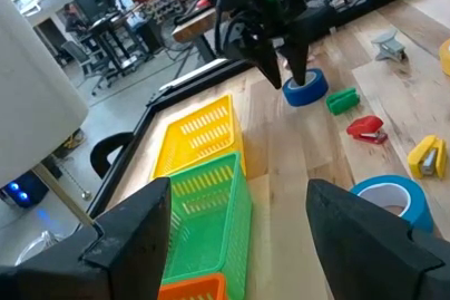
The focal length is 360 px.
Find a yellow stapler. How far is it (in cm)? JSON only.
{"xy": [427, 157], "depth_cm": 30.3}
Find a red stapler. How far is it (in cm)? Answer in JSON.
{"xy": [364, 131], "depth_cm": 37.1}
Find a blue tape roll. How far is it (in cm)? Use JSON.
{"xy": [301, 95], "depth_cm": 50.8}
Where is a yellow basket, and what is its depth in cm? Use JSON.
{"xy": [202, 136], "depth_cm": 54.9}
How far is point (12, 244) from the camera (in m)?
2.855
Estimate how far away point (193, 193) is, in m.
0.416
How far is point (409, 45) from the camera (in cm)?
50.5
